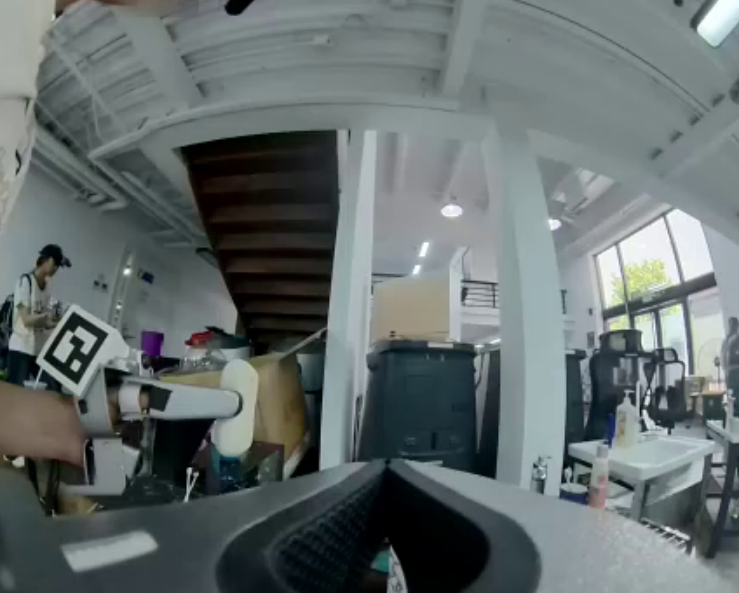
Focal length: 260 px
1. How much is the distance from the point at (239, 246) to the point at (516, 161)?
Options: 5.36 meters | 3.53 meters | 2.32 meters
2.32 meters
2. How much is the distance from the point at (534, 295) to the point at (187, 136)?
Options: 1.02 meters | 2.37 meters | 0.67 meters | 1.56 meters
2.37 meters
3. How much is the distance from the point at (506, 267) to the point at (389, 204)?
Options: 47.65 meters | 23.35 meters | 5.60 meters | 11.44 meters
5.60 meters
4. What distance is the point at (239, 246) from the camera at?
Options: 2.41 meters | 1.19 meters
2.41 meters
